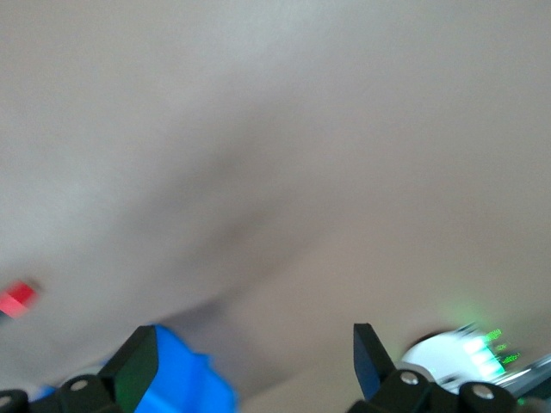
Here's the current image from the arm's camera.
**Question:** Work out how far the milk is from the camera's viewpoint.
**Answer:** Not in the image

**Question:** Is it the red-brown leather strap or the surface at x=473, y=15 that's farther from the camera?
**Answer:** Can't see any red-brown leather strap

